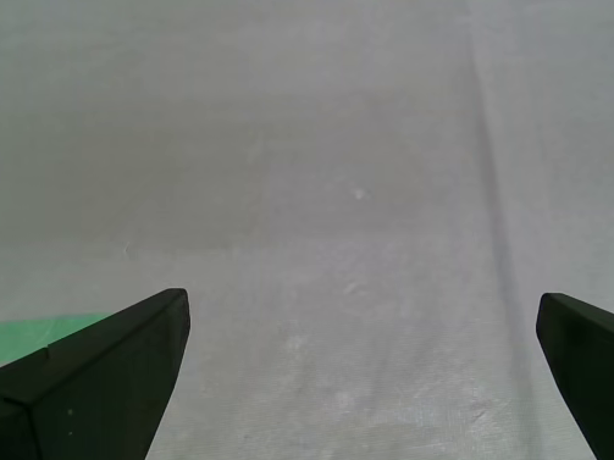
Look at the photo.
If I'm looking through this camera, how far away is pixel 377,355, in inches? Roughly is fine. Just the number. 9
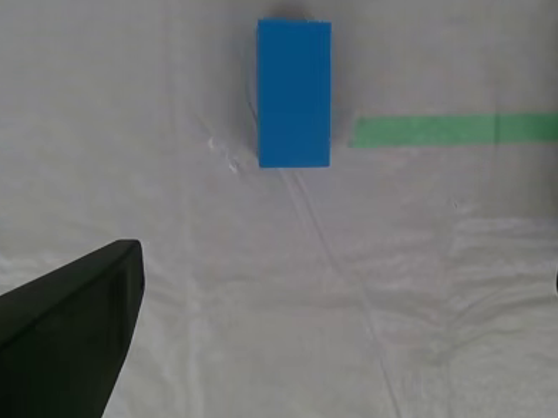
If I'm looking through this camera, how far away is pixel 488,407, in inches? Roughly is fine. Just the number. 16
